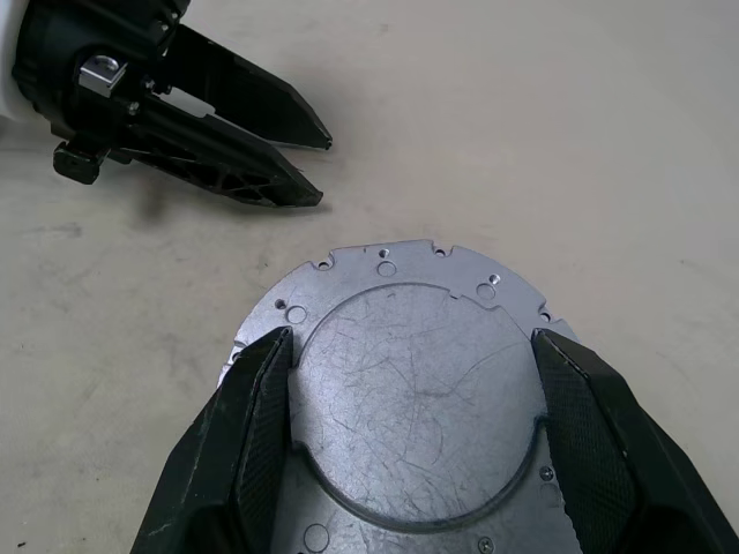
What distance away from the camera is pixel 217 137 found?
146 mm

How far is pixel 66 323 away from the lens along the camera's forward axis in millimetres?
144

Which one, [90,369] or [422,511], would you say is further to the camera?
[90,369]

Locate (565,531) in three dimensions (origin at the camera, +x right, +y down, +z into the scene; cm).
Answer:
(3.8, 4.8, 8.6)

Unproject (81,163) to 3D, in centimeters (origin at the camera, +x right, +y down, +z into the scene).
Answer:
(-8.8, -3.6, 14.1)

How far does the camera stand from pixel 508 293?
112 mm

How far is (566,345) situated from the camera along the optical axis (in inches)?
3.67

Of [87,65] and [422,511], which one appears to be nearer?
[422,511]

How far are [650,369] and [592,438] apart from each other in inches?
3.34

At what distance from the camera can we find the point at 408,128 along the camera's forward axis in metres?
0.20

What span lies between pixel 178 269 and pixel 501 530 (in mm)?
126

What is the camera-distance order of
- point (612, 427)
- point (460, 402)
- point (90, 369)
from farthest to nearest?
1. point (90, 369)
2. point (460, 402)
3. point (612, 427)

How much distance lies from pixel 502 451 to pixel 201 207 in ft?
0.45

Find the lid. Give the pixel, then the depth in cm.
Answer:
(416, 404), 9.7 cm

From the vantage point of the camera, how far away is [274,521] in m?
0.08

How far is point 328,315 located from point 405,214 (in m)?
0.08

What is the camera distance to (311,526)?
0.09m

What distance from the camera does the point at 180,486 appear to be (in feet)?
0.21
